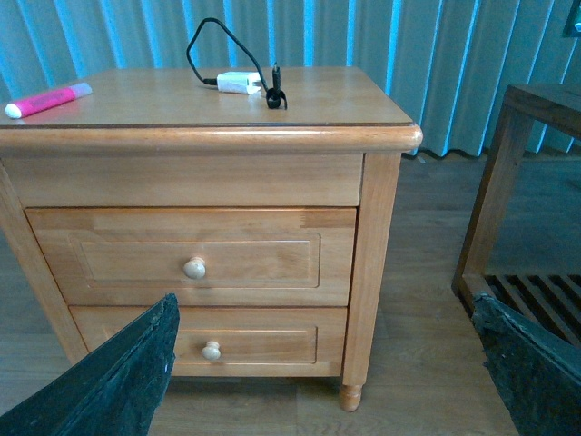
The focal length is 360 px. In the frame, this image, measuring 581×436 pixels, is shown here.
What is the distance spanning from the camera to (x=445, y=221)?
1.082 m

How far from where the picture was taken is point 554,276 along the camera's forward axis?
0.777 m

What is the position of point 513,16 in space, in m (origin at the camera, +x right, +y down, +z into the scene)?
(0.711, -0.659, 1.146)

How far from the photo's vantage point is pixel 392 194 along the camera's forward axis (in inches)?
14.86

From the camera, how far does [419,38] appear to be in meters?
1.208

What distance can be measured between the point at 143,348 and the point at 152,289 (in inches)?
16.02

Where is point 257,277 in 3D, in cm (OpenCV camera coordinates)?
(-4.1, 6.7, 44.2)

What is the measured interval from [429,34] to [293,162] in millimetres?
1112

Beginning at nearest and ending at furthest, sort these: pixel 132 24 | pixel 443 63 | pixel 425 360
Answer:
pixel 425 360 < pixel 132 24 < pixel 443 63

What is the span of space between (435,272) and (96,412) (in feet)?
2.998

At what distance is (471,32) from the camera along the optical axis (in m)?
1.212

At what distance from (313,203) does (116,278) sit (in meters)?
0.264

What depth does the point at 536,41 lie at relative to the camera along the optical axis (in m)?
1.183

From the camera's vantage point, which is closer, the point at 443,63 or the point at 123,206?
the point at 123,206

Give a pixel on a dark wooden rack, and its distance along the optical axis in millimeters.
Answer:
(496,193), 670 millimeters

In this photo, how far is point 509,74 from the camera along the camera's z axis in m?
1.260

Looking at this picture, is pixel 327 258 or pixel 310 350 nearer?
pixel 327 258

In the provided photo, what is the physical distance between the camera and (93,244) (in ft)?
1.383
